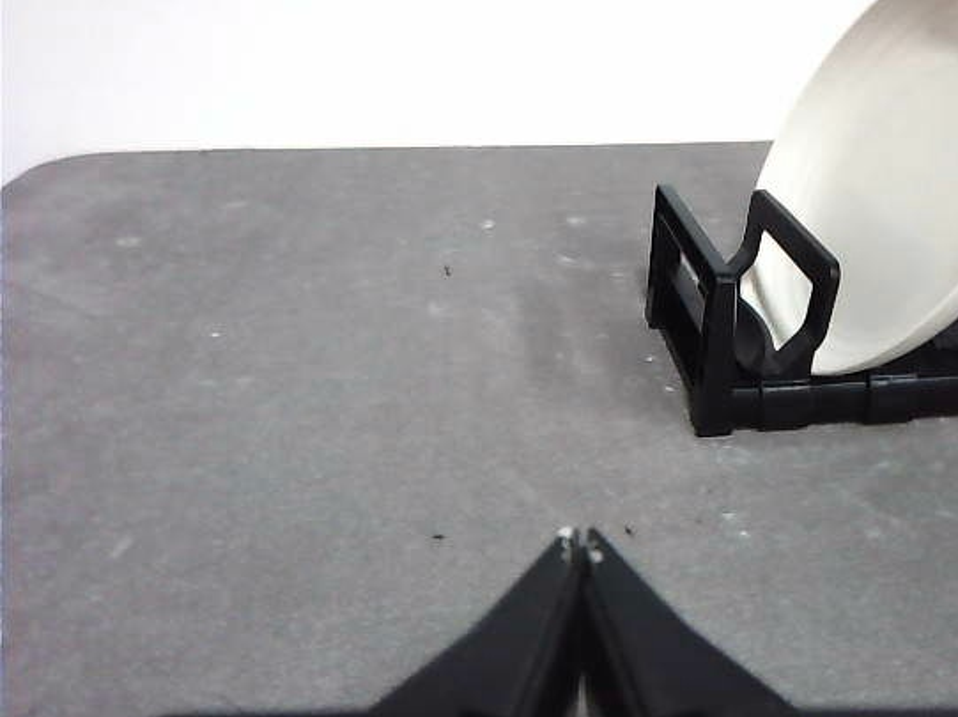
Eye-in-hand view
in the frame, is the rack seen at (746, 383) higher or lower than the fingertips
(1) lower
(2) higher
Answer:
2
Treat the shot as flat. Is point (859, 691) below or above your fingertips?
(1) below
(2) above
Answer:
1
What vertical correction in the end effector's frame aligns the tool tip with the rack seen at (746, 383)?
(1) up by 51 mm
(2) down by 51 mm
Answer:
2
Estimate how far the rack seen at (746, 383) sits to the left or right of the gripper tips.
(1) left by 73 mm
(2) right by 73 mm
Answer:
2
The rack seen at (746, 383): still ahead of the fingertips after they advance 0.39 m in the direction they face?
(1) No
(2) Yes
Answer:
1
